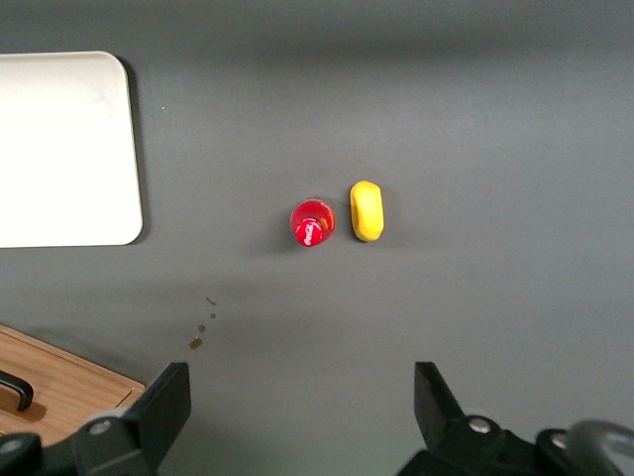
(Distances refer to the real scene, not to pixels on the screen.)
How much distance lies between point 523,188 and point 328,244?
0.954 ft

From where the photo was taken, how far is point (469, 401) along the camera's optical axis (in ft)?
1.963

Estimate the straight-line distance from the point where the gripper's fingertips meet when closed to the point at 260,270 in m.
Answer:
0.423

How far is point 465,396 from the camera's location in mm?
597

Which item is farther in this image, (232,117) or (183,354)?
(183,354)

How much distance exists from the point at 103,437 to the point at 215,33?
542 millimetres

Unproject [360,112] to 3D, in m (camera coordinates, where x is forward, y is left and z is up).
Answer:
(0.530, -0.053, 0.175)

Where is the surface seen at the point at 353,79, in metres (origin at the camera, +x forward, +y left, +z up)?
(0.523, -0.043, 0.217)

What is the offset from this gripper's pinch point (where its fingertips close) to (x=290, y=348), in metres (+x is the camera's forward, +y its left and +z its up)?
(0.435, 0.038, -0.117)

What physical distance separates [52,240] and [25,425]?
25.3 cm

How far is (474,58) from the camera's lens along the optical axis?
515 millimetres

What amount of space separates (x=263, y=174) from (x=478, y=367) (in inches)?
17.37

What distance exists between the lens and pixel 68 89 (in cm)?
53.0

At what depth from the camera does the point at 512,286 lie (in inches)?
22.31

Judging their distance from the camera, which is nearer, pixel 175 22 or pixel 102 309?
pixel 175 22

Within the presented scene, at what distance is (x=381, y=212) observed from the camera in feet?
1.694

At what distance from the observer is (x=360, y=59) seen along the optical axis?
0.518 m

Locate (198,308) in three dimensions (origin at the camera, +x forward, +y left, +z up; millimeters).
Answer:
(582, 188, -108)

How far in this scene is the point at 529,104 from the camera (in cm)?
52.4

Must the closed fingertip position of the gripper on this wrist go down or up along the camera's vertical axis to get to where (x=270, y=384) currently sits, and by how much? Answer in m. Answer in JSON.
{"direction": "down", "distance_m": 0.177}

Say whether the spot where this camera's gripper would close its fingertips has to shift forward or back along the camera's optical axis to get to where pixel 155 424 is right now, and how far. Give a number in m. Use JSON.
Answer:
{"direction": "back", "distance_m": 0.040}

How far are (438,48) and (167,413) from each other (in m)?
0.543

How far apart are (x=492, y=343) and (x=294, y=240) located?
0.342m

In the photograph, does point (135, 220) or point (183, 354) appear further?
point (183, 354)

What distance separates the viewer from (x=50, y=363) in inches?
21.93
